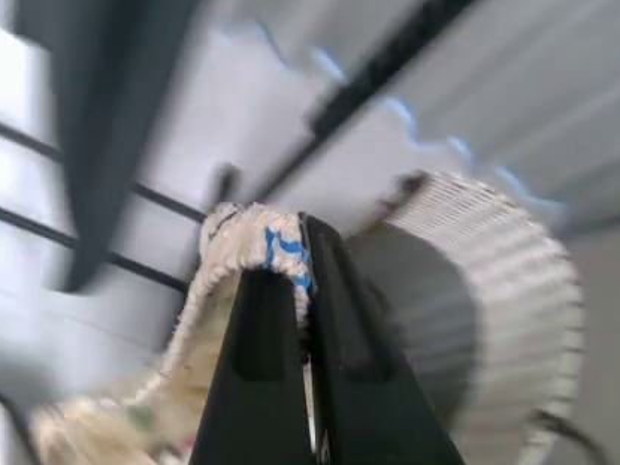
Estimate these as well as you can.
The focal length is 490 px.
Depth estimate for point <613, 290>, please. 1201 mm
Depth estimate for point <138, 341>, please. 788 mm
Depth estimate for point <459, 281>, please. 798 mm
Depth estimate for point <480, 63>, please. 1138 mm
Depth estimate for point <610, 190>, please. 1394 mm
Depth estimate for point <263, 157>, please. 1054 mm
